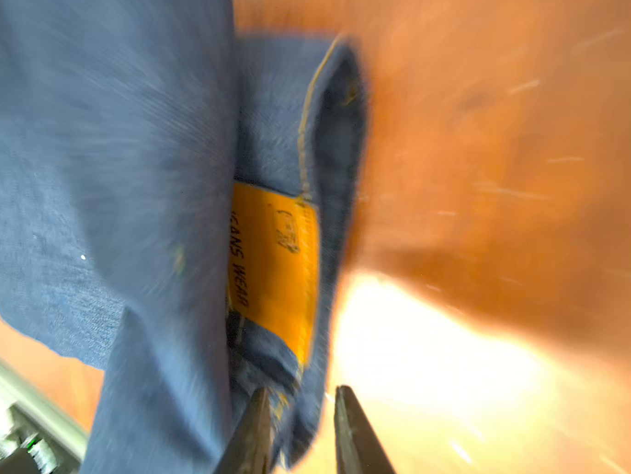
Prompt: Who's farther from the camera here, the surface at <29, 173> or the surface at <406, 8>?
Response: The surface at <29, 173>.

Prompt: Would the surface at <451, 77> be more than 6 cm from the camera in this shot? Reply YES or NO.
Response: YES.

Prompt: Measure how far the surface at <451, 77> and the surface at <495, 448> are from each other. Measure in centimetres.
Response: 12.8 cm.

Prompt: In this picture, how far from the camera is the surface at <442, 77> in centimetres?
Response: 9.9 cm.

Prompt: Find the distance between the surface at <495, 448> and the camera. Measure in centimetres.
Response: 12.2 cm.

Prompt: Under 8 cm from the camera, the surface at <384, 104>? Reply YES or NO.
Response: NO.

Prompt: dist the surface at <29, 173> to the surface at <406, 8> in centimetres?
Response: 22.5 cm.

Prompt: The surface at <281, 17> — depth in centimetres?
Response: 11.5 cm.

